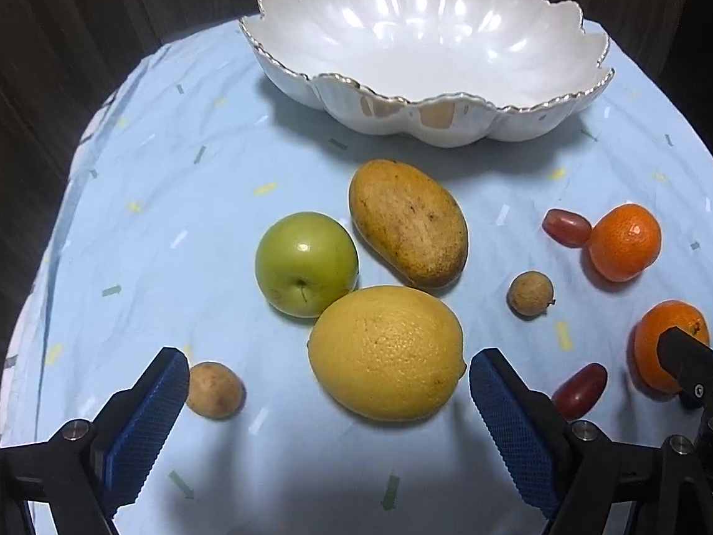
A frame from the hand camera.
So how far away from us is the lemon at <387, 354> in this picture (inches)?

4.9 inches

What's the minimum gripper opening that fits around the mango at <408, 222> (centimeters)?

4.7 centimeters

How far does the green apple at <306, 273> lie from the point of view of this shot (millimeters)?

159 millimeters

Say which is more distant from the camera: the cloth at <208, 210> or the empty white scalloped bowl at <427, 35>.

The empty white scalloped bowl

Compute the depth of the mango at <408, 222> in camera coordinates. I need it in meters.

0.176 meters

